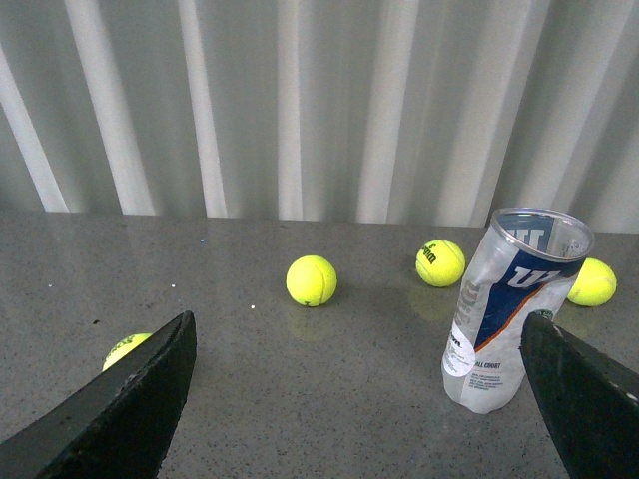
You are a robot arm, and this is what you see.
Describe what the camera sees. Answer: Several yellow-green tennis balls and a clear plastic tube with a blue, white and orange label are spread over a dark, speckled surface. Behind them is a pale backdrop with vertical folds or ribs. Two black gripper fingers reach in from the lower left and lower right.
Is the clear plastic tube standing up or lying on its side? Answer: It is standing up.
Quick one: depth of the can at x=509, y=310? (in centimetres) Answer: 33.9 centimetres.
Taking depth into account, what's the distance between the surface at x=165, y=171 and the can at x=509, y=310? (in centimetres) Answer: 62.8 centimetres.
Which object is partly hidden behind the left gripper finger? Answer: A tennis ball
